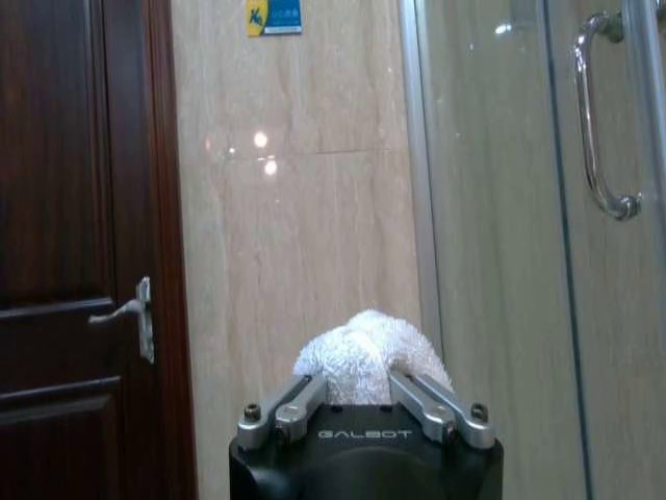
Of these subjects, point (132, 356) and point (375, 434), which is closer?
point (375, 434)

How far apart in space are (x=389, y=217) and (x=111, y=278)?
0.641 meters

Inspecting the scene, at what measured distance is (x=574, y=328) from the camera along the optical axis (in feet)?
1.244

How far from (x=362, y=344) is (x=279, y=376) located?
569 millimetres

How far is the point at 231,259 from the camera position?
71.0cm

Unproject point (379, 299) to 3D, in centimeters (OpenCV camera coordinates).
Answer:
(9.4, 7.3, 74.2)

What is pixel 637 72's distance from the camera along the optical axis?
32.9cm

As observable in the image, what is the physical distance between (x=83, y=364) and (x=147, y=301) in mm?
176

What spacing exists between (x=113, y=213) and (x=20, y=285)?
0.229m

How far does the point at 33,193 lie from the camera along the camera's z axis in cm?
76.5

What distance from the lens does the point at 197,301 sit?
69.8 cm

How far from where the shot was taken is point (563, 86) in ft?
1.226

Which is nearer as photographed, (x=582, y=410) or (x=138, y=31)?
(x=582, y=410)

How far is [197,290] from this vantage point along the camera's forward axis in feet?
2.294

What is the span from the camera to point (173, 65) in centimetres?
70.7

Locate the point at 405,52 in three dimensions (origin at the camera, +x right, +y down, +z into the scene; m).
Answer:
(0.155, -0.342, 0.762)

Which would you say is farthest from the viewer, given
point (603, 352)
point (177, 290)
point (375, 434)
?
point (177, 290)

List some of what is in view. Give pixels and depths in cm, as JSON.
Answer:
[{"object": "towel", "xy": [366, 357], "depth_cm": 17.6}]
